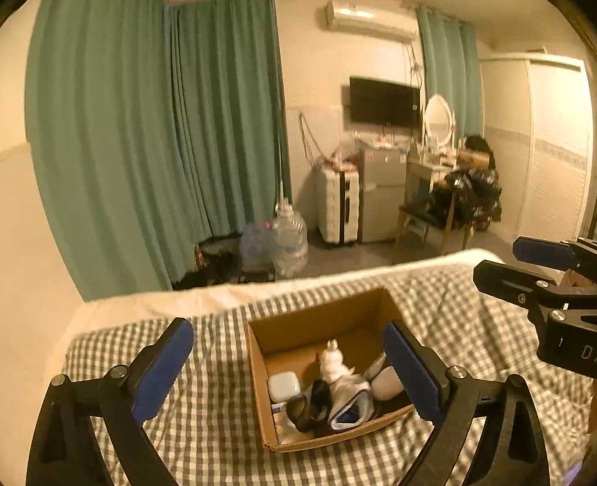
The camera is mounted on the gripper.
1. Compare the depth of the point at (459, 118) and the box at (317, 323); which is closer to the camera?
Looks like the box at (317, 323).
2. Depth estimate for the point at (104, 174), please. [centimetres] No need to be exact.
Looks like 80 centimetres.
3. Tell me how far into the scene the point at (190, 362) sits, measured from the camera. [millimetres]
The camera is 371 millimetres from the point at (190, 362).
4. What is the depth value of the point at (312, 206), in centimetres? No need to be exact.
Roughly 228 centimetres.
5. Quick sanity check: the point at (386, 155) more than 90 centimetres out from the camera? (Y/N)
Y.
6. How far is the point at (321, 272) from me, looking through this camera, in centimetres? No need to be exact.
The depth is 178 centimetres.
